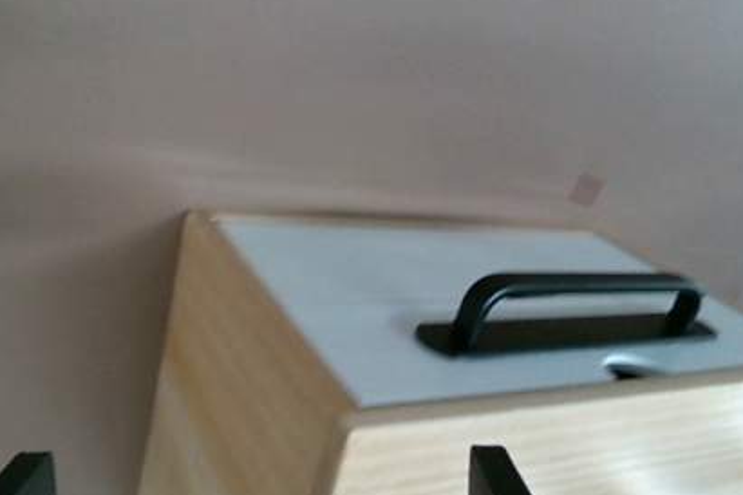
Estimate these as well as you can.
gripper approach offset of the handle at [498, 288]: 15.2 centimetres
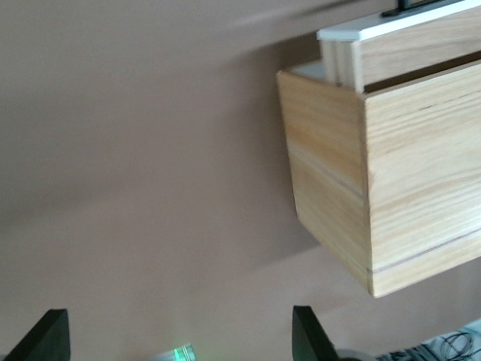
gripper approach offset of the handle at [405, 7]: 22.8 centimetres
